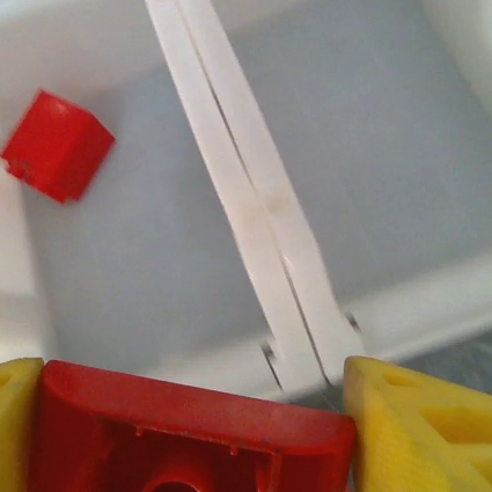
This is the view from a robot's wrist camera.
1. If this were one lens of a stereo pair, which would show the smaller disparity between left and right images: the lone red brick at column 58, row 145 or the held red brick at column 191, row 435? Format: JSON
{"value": "the lone red brick"}
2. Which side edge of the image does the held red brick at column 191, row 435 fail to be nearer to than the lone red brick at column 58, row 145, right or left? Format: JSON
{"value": "left"}
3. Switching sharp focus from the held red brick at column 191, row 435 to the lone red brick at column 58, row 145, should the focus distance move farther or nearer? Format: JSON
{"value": "farther"}
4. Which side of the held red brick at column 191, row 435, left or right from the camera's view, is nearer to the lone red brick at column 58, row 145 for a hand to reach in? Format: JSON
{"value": "left"}
